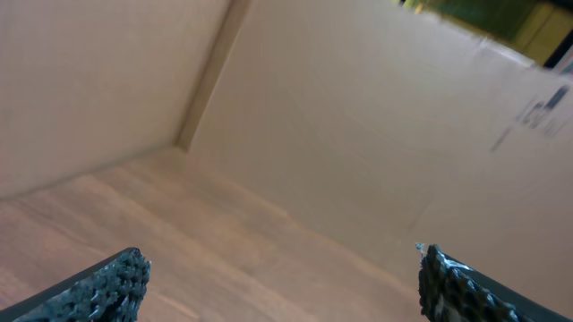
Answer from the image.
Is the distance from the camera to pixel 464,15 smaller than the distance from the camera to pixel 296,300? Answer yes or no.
no
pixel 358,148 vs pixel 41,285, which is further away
pixel 358,148
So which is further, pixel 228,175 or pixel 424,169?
pixel 228,175
